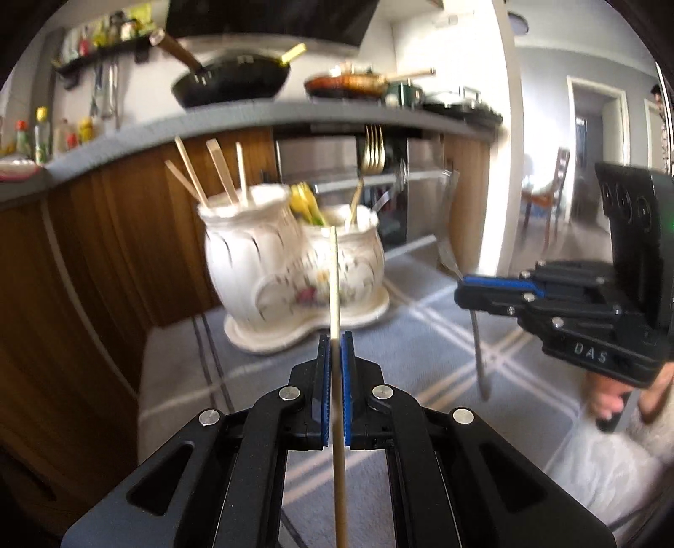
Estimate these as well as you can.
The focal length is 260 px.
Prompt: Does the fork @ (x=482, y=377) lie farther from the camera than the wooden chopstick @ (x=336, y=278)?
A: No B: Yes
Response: B

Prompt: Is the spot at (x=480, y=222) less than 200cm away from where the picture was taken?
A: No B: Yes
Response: B

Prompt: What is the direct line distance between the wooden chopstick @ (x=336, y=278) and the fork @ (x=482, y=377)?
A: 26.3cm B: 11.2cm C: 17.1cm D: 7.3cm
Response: C

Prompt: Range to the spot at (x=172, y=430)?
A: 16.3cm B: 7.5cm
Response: A

